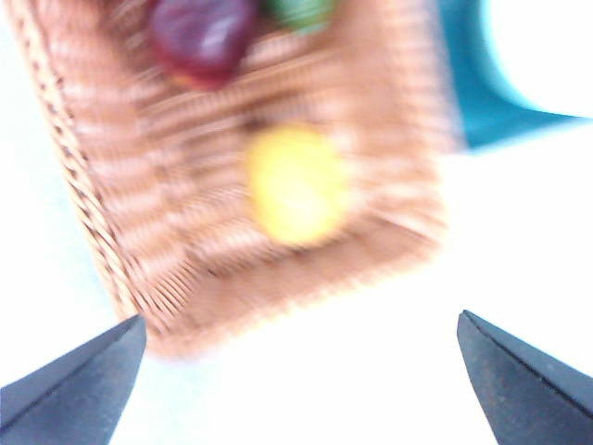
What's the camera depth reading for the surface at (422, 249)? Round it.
24 cm.

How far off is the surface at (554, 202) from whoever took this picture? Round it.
30 cm.

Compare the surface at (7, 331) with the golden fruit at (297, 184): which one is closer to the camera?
The golden fruit at (297, 184).

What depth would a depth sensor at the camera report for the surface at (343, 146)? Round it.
28 cm.

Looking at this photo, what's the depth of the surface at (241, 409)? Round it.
30 cm.

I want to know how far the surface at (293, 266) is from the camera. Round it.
27 cm.

